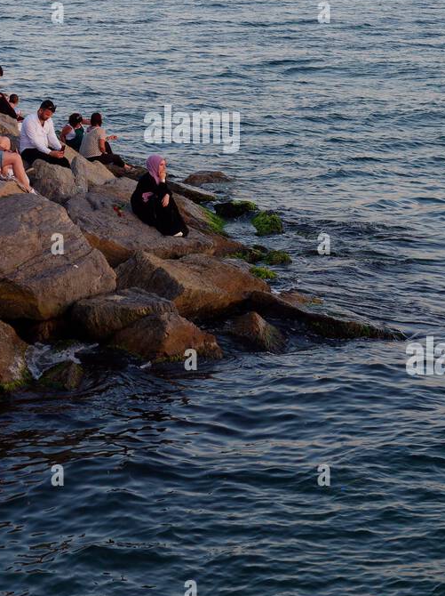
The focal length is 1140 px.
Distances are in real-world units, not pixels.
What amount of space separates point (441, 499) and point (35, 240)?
25.3ft

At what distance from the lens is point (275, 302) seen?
19.9m

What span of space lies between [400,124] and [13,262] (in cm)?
2264

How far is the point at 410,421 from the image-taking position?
16.3 meters

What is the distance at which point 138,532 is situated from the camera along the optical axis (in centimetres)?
1339

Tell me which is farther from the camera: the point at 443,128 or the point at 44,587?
the point at 443,128

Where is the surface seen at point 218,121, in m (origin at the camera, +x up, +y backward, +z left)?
(5.83, -37.44, 0.14)

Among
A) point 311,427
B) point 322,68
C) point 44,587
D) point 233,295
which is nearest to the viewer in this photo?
point 44,587

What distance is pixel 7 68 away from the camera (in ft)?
150

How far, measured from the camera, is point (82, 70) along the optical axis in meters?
46.3

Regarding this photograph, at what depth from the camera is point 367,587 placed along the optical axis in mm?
12425

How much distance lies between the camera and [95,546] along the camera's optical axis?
13.1 metres

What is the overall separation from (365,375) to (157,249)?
4.85 meters

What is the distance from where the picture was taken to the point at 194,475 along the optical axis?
48.1ft

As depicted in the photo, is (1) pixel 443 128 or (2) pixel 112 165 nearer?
(2) pixel 112 165

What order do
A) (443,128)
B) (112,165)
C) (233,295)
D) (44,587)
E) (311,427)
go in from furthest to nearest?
(443,128)
(112,165)
(233,295)
(311,427)
(44,587)

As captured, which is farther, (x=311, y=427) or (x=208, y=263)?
(x=208, y=263)

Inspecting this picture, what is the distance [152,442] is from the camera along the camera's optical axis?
50.8 ft

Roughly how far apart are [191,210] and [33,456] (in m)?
10.7

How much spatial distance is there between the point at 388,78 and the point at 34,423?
3476 centimetres

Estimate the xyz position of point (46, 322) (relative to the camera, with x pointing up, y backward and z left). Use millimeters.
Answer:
(-385, -18275, 2806)

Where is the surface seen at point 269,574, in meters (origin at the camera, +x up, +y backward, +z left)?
(-2.93, -12.64, -0.50)

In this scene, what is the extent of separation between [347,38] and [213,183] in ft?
108
